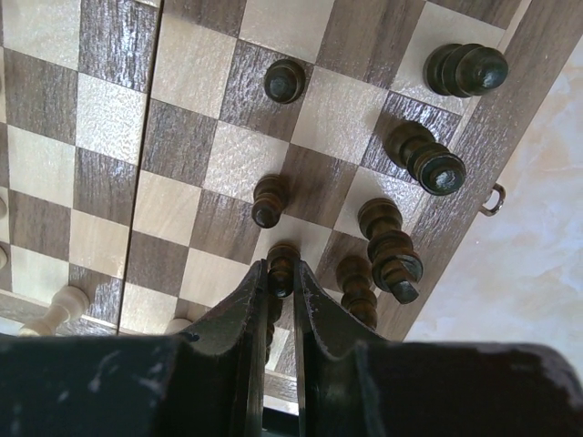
Give me the range from the camera to the spot at (287, 81). (in cm) Answer: Around 11cm.
Estimate the real-world distance between the spot at (189, 169) and the spot at (357, 266). (in cm) Answer: Around 8cm.
Find which of the spot at (352, 31) and the spot at (189, 169) lies farther from the camera. Answer: The spot at (189, 169).
